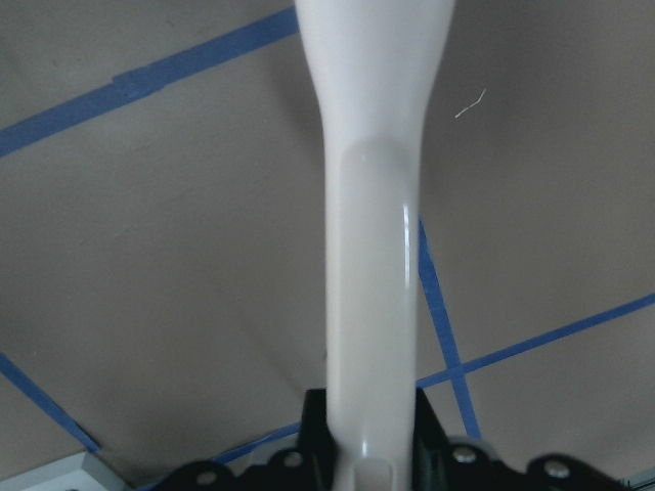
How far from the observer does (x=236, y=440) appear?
1.064 feet

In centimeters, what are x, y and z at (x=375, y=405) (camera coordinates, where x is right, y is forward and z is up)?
(1.2, 12.8, -4.3)

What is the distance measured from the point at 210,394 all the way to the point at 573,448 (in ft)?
1.013

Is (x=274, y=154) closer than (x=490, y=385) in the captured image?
Yes

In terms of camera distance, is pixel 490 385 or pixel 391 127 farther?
pixel 490 385

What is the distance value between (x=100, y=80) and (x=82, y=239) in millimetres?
78

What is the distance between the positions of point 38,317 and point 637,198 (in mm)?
334

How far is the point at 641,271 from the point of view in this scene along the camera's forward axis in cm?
30.2

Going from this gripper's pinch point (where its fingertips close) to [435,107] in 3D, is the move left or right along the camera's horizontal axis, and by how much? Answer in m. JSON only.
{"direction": "right", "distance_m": 0.037}

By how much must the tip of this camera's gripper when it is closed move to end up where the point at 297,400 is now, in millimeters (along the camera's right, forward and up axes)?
(-33, 153, -43)

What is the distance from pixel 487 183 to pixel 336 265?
151mm

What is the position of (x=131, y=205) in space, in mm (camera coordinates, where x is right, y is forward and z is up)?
(-93, 223, 20)

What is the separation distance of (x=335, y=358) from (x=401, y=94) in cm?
7.2

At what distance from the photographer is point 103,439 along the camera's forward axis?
0.303 m

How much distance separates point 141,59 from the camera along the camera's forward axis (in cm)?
19.1

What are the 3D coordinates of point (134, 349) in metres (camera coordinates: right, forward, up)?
(-0.110, 0.268, -0.058)

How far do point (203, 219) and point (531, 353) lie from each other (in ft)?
0.780

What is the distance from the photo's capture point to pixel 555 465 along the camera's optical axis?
10.5cm

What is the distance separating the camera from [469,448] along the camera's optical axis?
4.50 inches

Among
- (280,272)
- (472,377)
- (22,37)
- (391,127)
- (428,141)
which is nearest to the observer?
(391,127)

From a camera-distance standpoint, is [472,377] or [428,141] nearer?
[428,141]

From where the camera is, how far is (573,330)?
1.052 ft

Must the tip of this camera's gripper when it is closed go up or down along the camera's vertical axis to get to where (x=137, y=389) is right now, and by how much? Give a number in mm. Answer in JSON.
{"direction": "down", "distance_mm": 27}

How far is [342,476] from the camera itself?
5.16 inches

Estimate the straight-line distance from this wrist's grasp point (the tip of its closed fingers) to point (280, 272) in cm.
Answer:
11.3

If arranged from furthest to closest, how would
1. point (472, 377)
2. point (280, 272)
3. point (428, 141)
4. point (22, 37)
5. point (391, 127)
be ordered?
point (472, 377), point (280, 272), point (428, 141), point (22, 37), point (391, 127)

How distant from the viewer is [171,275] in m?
0.247
